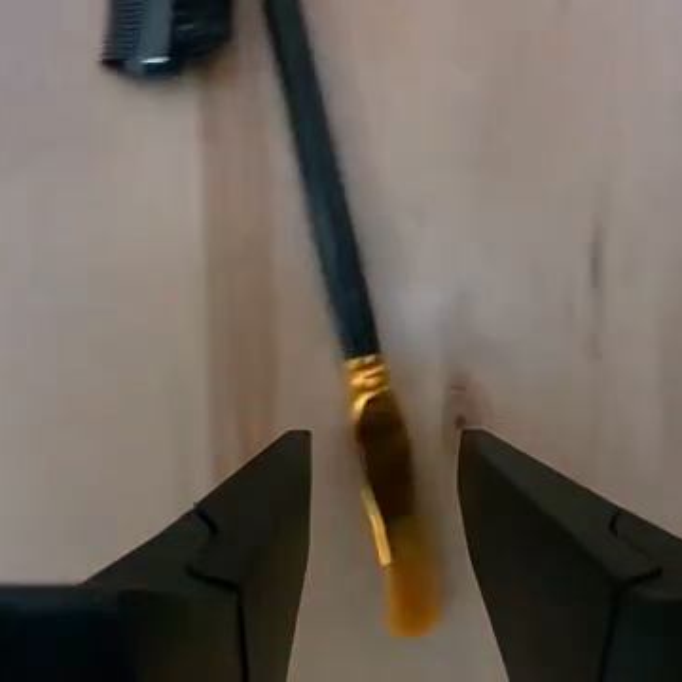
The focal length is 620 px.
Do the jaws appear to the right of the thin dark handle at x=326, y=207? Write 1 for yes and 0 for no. 1
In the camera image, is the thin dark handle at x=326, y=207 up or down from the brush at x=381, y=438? up
